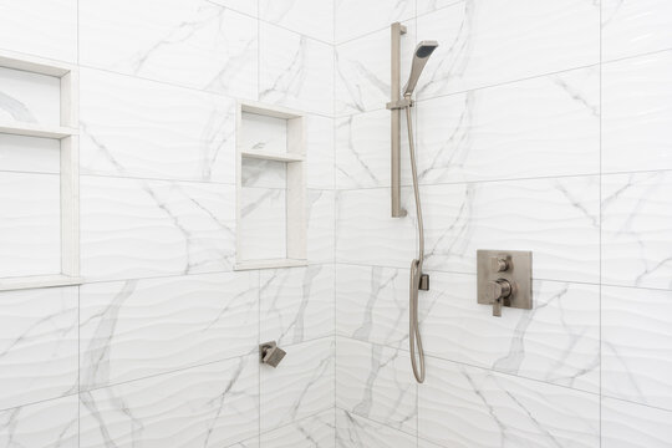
Pick the nearer of the spot at pixel (10, 0) and the niche shelf near (270, 187).
[A] the spot at pixel (10, 0)
[B] the niche shelf near (270, 187)
A

Find the depth of the shower hose near (416, 270).
[A] 2.05 m
[B] 8.32 m
[C] 4.14 m
A

the camera and the handheld shower head near (418, 64) more than 3 m apart?
[A] Yes
[B] No
B

Report the depth value at the spot at pixel (550, 194).
[A] 5.19 m
[B] 1.05 m
[C] 3.04 m
[D] 1.79 m
D

Compute the depth of the spot at pixel (126, 32) in camera coordinates.
[A] 0.64 m
[B] 1.07 m
[C] 3.07 m
[D] 1.82 m
D

What's the z-distance of the spot at pixel (76, 359) from the camera?
[A] 3.06 m
[B] 5.42 m
[C] 1.73 m
C

